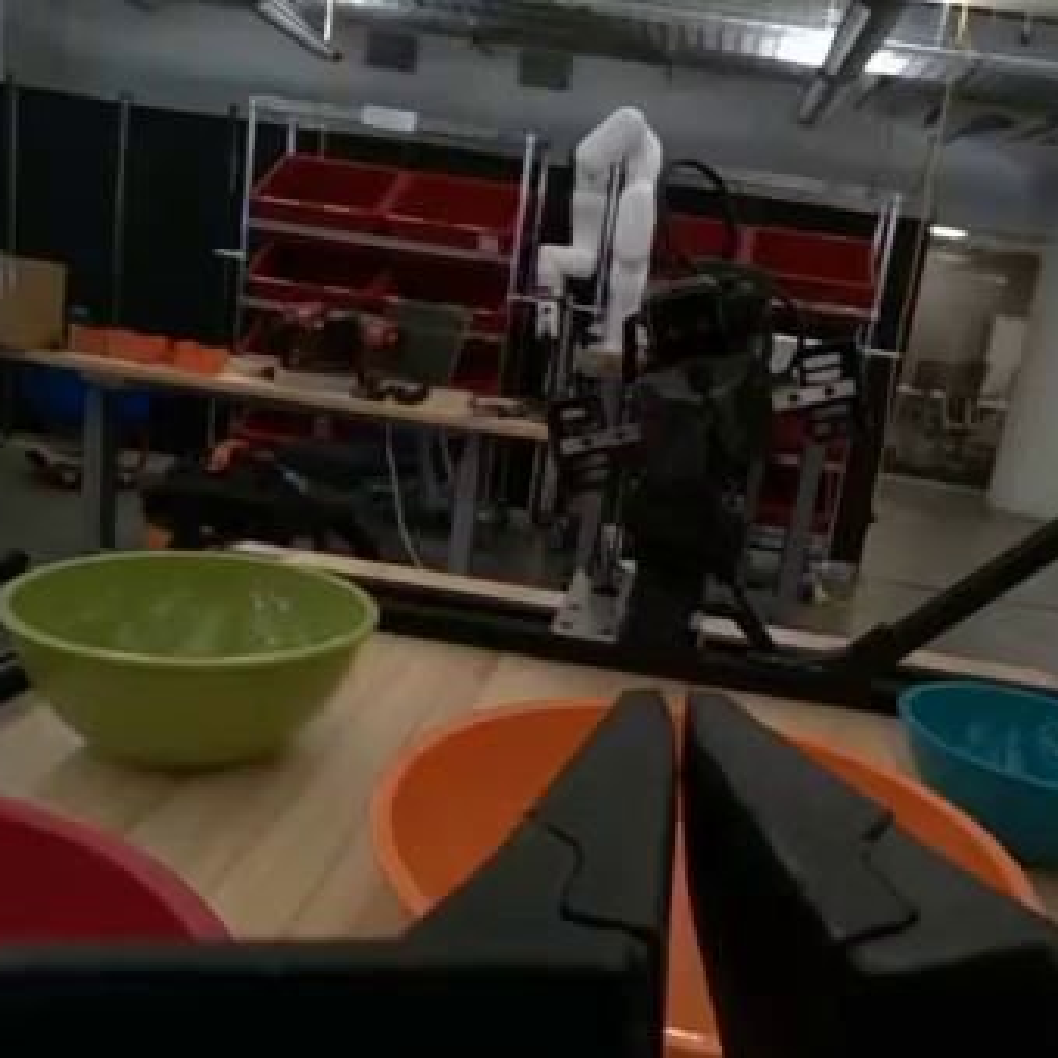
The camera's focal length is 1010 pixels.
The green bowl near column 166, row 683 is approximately 15.1 centimetres in width.
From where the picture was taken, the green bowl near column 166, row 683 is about 47.0 centimetres away.
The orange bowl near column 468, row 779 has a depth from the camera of 41.1 centimetres.
